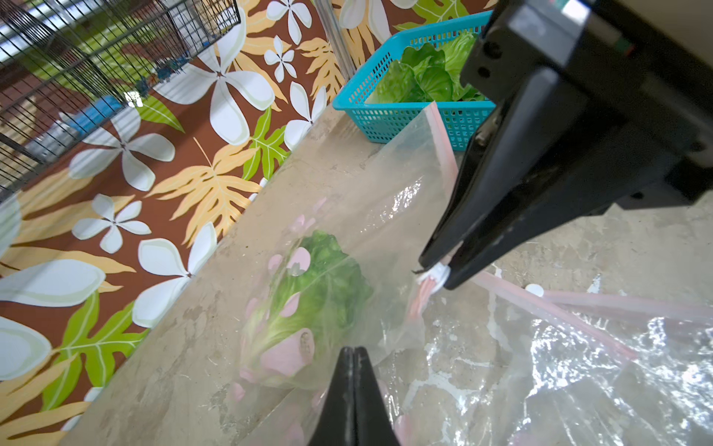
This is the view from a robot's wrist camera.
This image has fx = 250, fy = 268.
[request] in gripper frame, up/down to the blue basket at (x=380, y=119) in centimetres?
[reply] Roughly 3.6cm up.
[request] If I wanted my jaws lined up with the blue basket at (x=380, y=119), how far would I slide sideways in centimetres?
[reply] 4.6cm right to line up with the blue basket at (x=380, y=119).
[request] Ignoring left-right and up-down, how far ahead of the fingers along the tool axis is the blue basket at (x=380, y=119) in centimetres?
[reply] The blue basket at (x=380, y=119): 42.0cm.
